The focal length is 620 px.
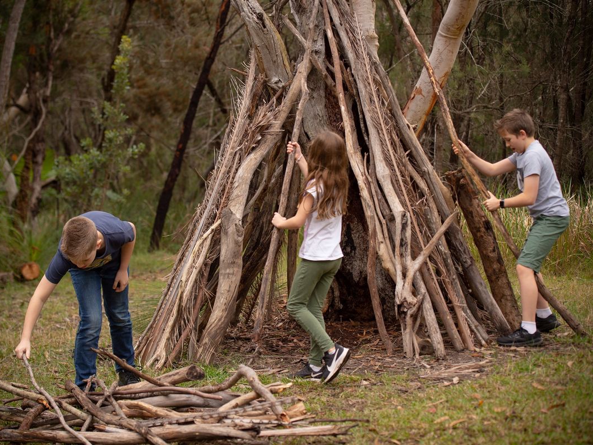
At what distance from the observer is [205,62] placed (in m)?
11.6

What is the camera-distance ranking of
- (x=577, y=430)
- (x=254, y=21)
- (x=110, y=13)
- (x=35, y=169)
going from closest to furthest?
(x=577, y=430)
(x=254, y=21)
(x=35, y=169)
(x=110, y=13)

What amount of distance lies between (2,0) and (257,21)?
1064 centimetres

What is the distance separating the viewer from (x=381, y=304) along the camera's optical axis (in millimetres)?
5752

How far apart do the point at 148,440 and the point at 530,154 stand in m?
3.20

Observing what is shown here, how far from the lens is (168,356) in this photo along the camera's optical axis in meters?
4.86

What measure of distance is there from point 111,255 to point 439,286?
98.2 inches

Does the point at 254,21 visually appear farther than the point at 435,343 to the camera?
Yes

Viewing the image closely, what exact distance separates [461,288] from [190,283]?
2217 millimetres

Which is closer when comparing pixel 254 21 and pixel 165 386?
pixel 165 386

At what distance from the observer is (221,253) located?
496cm

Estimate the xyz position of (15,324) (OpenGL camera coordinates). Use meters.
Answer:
(-3.39, -1.23, -7.45)

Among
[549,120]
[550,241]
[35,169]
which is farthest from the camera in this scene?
[35,169]

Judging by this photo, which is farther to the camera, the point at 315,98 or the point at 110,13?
the point at 110,13

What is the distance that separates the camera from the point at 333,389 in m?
4.18

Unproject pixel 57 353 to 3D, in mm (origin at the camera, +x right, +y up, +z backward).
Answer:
(-2340, -1284, -6048)

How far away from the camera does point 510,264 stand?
25.6 ft

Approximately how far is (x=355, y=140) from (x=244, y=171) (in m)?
0.99

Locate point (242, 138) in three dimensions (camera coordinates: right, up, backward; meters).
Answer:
(-0.48, 0.74, -5.48)

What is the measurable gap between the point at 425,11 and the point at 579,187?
13.7 ft

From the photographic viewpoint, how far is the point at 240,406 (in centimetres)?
355

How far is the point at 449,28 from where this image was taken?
19.7 feet

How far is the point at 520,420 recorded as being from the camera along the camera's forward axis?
338cm
